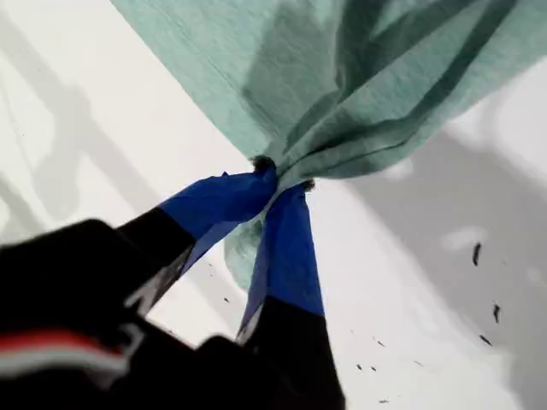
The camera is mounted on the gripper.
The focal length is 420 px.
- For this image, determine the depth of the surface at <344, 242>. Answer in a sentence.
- The surface at <344, 242> appears at a camera distance of 20.4 cm.
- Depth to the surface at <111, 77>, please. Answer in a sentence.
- The surface at <111, 77> is at a depth of 22.9 cm.
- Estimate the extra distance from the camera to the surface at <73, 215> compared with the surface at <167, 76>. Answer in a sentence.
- The extra depth of the surface at <73, 215> over the surface at <167, 76> is 11.1 cm.
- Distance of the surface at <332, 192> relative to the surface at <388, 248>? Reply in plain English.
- Straight-line distance, the surface at <388, 248> to the surface at <332, 192>: 3.6 cm.
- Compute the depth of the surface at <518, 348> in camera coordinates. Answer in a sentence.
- The surface at <518, 348> has a depth from the camera of 18.4 cm.
